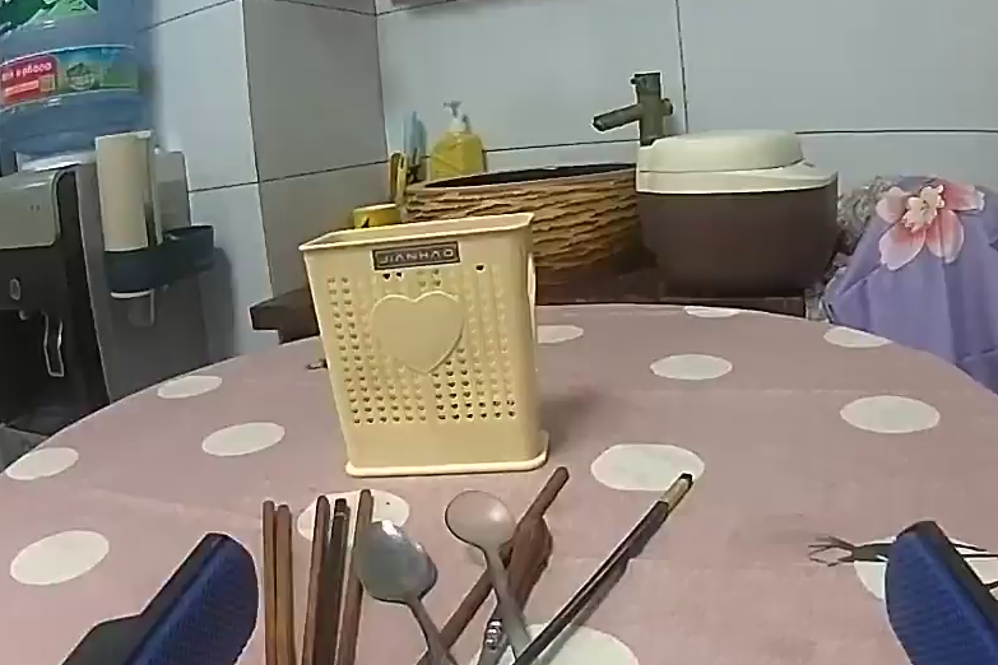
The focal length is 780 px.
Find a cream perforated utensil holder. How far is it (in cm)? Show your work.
Pixel: (423, 310)
Endpoints: (325, 358), (534, 340)
Span in pixels = sqrt((534 - 325)^2 + (358 - 340)^2) = 210 px
Physical span ≈ 13.3 cm
Depth = focal length * physical span / span in pixels = 780 * 13.3 / 210 = 49.4 cm
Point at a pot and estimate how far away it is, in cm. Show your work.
Pixel: (734, 218)
Endpoints: (639, 214), (836, 214)
Span in pixels = 836 - 639 = 197 px
Physical span ≈ 23.2 cm
Depth = focal length * physical span / span in pixels = 780 * 23.2 / 197 = 91.9 cm
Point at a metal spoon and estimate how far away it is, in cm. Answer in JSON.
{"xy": [479, 522], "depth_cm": 37.7}
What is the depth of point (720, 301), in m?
0.900
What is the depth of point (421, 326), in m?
0.465
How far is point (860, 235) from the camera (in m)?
0.919
